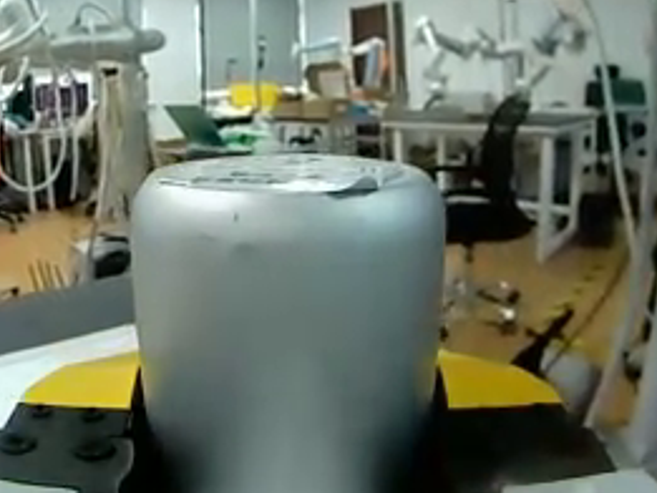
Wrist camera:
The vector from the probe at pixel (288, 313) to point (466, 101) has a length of 13ft.
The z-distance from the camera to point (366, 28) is 17ft.
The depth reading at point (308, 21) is 16ft.
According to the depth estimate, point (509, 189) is 7ft from the camera.
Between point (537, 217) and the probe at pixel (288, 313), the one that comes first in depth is the probe at pixel (288, 313).
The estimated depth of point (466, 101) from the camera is 12ft.
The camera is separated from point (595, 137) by 12ft.
